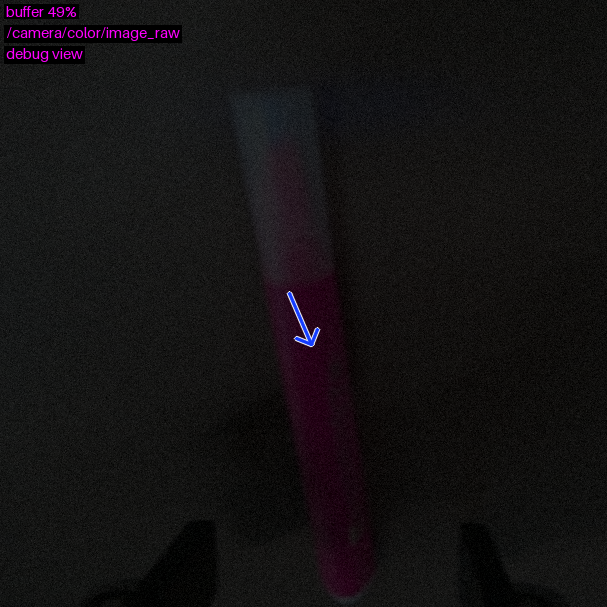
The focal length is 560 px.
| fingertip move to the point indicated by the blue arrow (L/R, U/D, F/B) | Left: 0.004 meters / up: 0.064 meters / back: 0.033 meters. |
